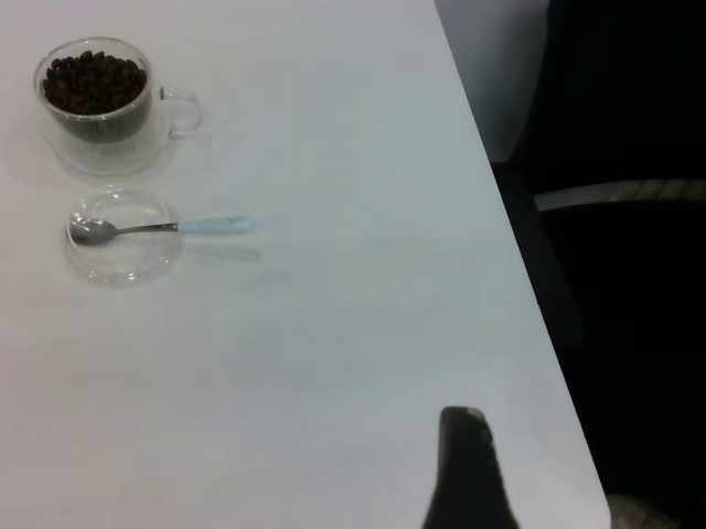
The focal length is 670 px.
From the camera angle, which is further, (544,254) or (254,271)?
(544,254)

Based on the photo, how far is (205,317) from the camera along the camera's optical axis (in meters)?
0.50

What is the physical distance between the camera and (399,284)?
53.6 centimetres

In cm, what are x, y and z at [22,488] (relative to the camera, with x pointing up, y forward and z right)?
(-13.9, 43.0, -20.6)

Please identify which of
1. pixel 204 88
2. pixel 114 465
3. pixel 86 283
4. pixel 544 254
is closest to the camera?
pixel 114 465

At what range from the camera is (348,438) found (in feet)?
1.54

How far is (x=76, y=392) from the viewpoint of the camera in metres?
0.47

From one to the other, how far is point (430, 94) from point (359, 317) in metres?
0.26

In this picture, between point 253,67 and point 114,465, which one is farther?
point 253,67

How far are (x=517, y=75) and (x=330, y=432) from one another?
1.991ft

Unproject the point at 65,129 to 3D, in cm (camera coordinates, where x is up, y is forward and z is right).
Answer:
(10.7, 51.0, -21.2)

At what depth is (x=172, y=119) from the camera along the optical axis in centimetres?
59.8

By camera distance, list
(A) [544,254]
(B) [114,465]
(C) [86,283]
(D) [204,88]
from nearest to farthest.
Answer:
(B) [114,465], (C) [86,283], (D) [204,88], (A) [544,254]

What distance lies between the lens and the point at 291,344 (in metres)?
0.50

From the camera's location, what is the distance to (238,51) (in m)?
0.65

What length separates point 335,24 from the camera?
0.69 metres

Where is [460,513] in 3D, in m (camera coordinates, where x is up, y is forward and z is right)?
(-0.033, 0.090, 0.015)

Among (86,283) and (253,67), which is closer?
(86,283)

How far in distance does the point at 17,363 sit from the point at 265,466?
0.617 feet

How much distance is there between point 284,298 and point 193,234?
93 millimetres

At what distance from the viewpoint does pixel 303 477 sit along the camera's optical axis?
0.45m

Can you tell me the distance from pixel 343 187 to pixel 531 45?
16.25 inches

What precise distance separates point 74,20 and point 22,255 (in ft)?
0.87
